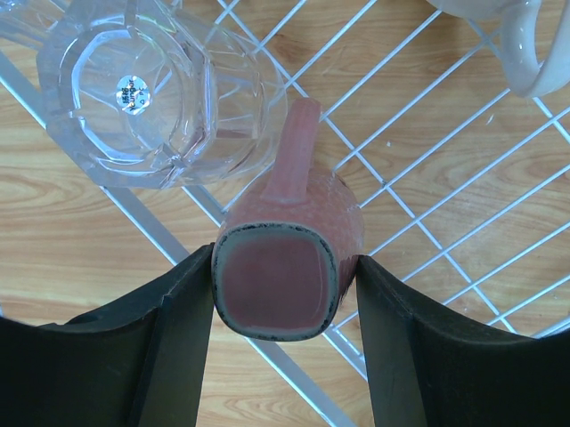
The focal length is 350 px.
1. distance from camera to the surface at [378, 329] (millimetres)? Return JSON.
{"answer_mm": 113}
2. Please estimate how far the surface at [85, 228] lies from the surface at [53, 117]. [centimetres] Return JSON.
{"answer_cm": 19.7}
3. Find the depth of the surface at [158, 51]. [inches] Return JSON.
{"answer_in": 4.5}
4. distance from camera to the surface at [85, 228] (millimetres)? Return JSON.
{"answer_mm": 294}
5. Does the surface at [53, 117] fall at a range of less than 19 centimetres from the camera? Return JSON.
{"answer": true}
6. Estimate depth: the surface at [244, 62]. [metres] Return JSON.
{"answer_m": 0.151}
